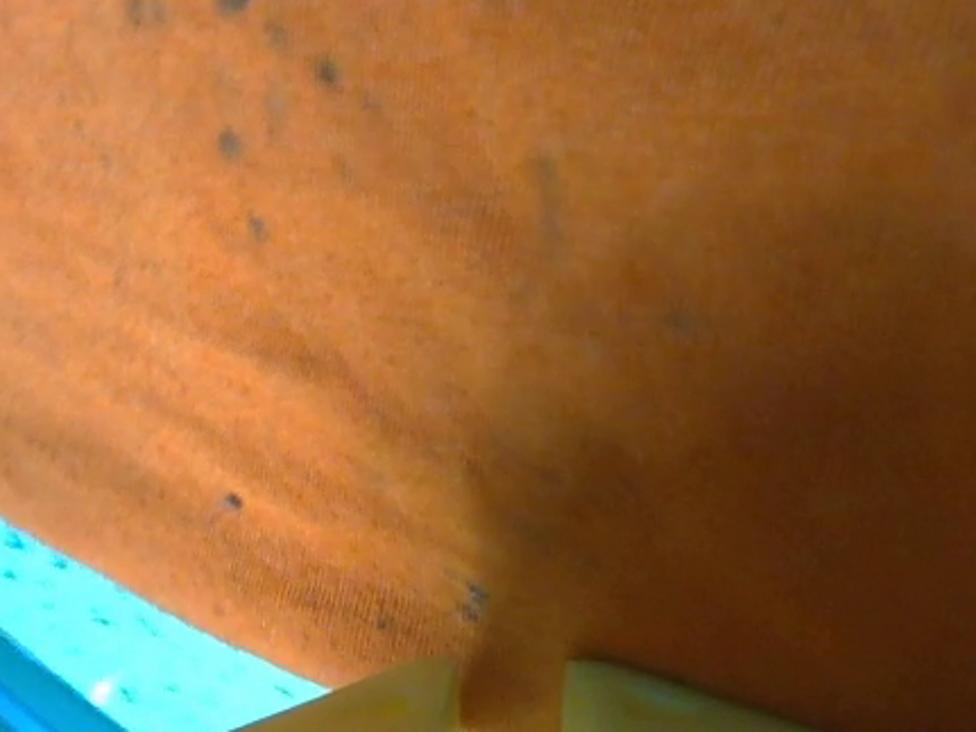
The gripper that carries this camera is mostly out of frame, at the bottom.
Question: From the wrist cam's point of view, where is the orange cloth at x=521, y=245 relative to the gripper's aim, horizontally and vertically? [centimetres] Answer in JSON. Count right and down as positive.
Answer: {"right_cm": 0.0, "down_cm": -4.7}

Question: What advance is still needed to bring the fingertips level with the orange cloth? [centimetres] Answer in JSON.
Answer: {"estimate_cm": 0.8}

